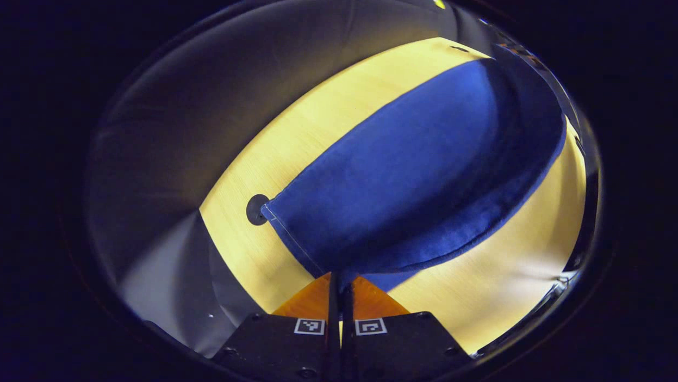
Prompt: Has the table at (298, 132) got more than 0.1 m of space between it and the camera?
Response: yes

Prompt: What's the as-the-crow-flies distance from the black cloth wall at (211, 105) to pixel (252, 270)? Reply in plain English.
Response: My estimate is 0.30 m.

Prompt: is pixel (256, 162) nearer to camera compared to the black cloth wall at (211, 105)
Response: no

Prompt: Does the jeans at (408, 176) appear deeper in the image than pixel (265, 236)?
Response: no

Prompt: Guess how far pixel (371, 217) is from the lens. Reply in plain English.
Response: Close to 0.21 m.

Prompt: Give me the range from the camera to pixel (395, 269). Reply in plain English.
Response: Pixel (395, 269) sits about 0.18 m away.

